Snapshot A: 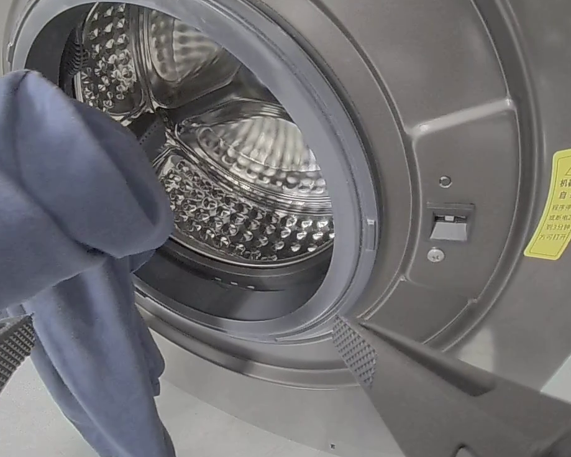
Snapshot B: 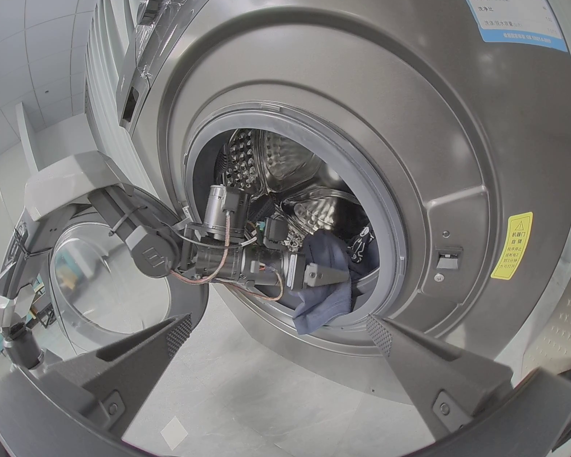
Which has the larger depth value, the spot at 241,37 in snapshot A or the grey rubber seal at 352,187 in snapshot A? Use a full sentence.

When the spot at 241,37 in snapshot A and the grey rubber seal at 352,187 in snapshot A are compared by camera distance, the farther is the grey rubber seal at 352,187 in snapshot A.

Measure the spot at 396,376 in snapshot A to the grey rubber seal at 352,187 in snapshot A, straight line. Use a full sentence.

In the real scene, the spot at 396,376 in snapshot A and the grey rubber seal at 352,187 in snapshot A are separated by 89 millimeters, point to point.

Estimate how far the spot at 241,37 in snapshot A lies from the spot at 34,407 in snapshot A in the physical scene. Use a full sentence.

Measured point to point, the spot at 34,407 in snapshot A and the spot at 241,37 in snapshot A are 824 millimeters apart.

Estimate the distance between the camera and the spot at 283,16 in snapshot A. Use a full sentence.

The spot at 283,16 in snapshot A sits 116 millimeters from the camera.

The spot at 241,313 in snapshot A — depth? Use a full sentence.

Measured from the camera, the spot at 241,313 in snapshot A is 315 millimeters away.

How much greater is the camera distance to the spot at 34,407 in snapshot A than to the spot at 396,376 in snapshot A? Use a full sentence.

Subtracting the depth of the spot at 396,376 in snapshot A from that of the spot at 34,407 in snapshot A gives 453 millimeters.

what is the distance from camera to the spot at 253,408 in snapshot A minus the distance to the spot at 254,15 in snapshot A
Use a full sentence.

Depth-wise, the spot at 253,408 in snapshot A exceeds the spot at 254,15 in snapshot A by 345 millimeters.

